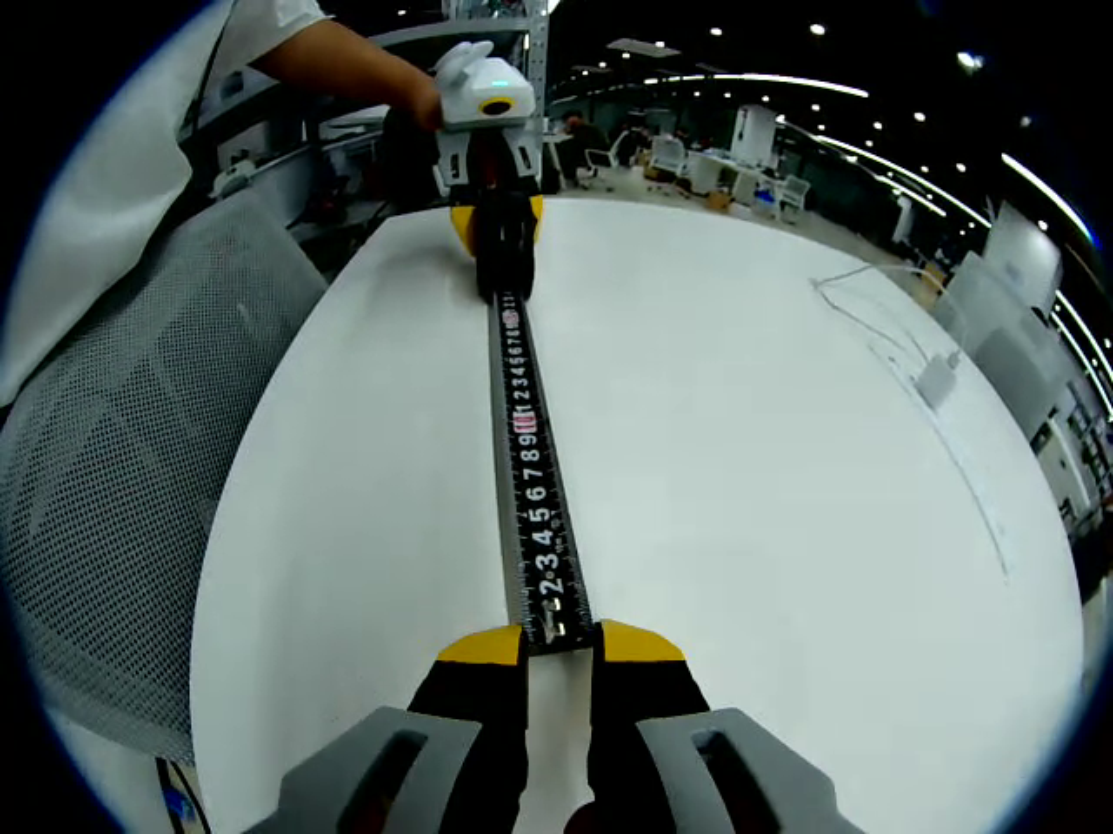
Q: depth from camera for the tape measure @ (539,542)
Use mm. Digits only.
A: 140
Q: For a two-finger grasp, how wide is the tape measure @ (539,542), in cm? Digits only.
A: 2.8
